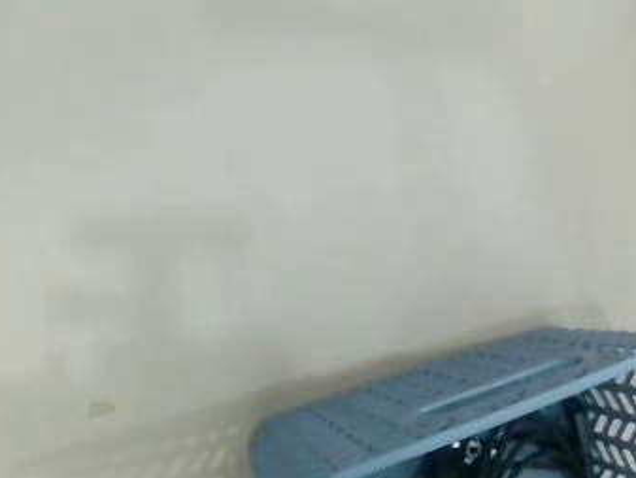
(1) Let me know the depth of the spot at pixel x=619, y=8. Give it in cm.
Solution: 41.6
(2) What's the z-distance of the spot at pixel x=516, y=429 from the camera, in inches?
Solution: 14.4
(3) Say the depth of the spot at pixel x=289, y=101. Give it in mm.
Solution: 347
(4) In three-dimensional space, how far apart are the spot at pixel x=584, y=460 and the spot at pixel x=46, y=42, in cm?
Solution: 38.2
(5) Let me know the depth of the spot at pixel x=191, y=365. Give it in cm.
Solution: 32.7
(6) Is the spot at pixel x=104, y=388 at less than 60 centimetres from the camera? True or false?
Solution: True.
